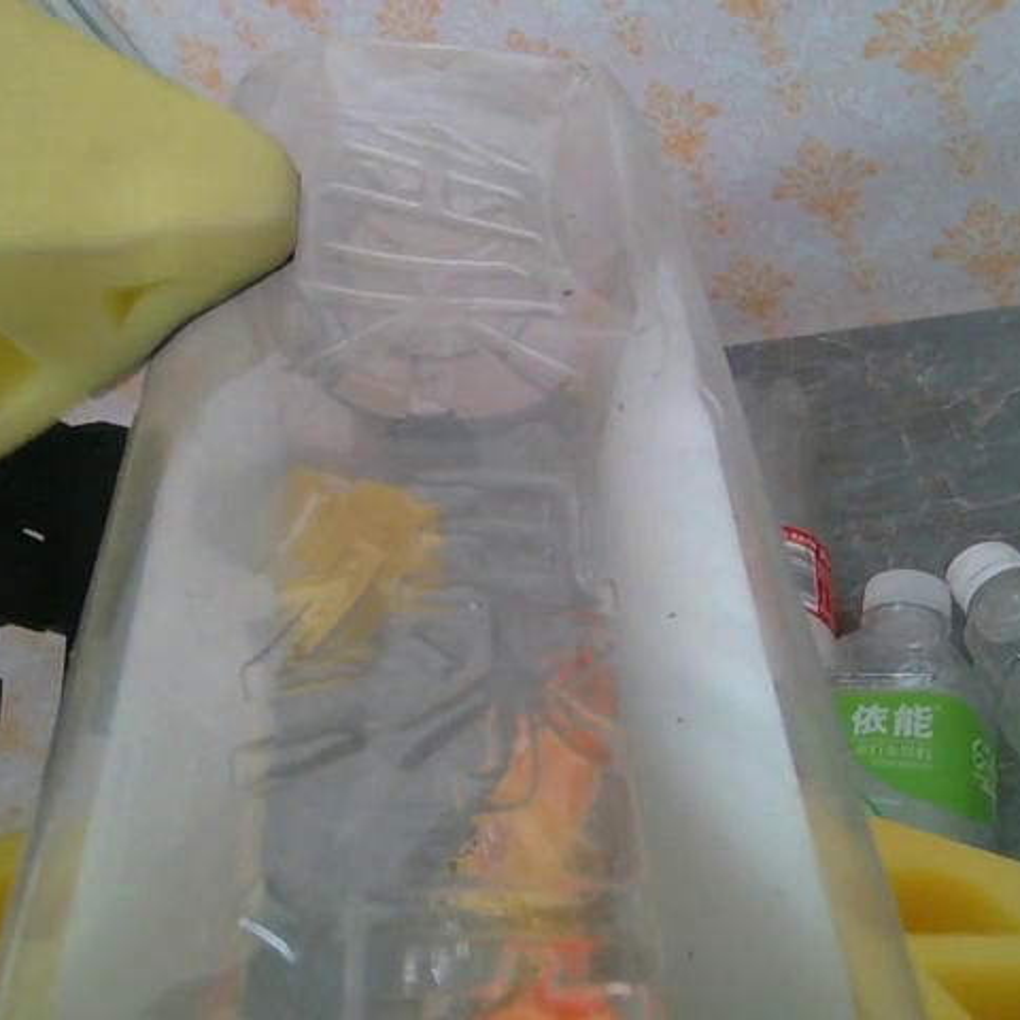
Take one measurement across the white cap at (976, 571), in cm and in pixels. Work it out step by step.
Real size ≈ 2.9 cm
Edges: (949, 590), (1013, 547)
Size in pixels = sqrt((1013 - 949)^2 + (590 - 547)^2) = 77 px
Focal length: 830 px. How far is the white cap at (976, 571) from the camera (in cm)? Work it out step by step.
Distance from the camera = focal length * real size / size in pixels = 830 * 2.9 / 77 = 31.3 cm
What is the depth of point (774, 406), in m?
0.512
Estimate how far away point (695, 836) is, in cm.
5.9
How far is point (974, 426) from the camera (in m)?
0.419
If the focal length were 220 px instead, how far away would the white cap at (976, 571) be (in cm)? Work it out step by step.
Distance from the camera = focal length * real size / size in pixels = 220 * 2.9 / 77 = 8.3 cm
